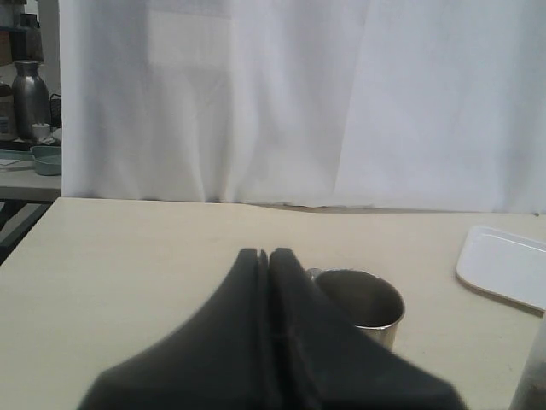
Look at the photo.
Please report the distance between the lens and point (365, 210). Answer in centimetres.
The depth is 72.4 cm.
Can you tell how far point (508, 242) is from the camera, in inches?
Depth: 25.7 in.
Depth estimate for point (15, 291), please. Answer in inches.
Depth: 17.8 in.
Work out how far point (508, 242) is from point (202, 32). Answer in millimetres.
Around 557 mm.
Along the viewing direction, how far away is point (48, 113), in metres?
The camera is 0.972 m from point (48, 113).
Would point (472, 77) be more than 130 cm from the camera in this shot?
No.
